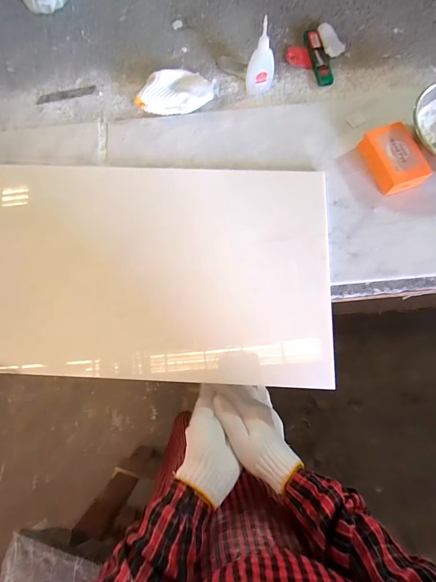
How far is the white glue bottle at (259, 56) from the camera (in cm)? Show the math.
Edges: (266, 14), (253, 95)
Actual span ~ 12.7 cm
Span in the image = sqrt((266 - 253)**2 + (95 - 14)**2) = 82 px
Focal length ~ 300 px
Depth = focal length * actual span / span in the image = 300 * 12.7 / 82 = 46.5 cm
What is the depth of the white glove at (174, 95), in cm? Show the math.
Edges: (136, 96), (214, 96)
Actual span ~ 12.7 cm
Span in the image = 214 - 136 = 78 px
Depth = focal length * actual span / span in the image = 300 * 12.7 / 78 = 48.8 cm
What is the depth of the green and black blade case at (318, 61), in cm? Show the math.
Edges: (310, 29), (327, 86)
Actual span ~ 10.3 cm
Span in the image = sqrt((327 - 310)**2 + (86 - 29)**2) = 59 px
Depth = focal length * actual span / span in the image = 300 * 10.3 / 59 = 52.4 cm
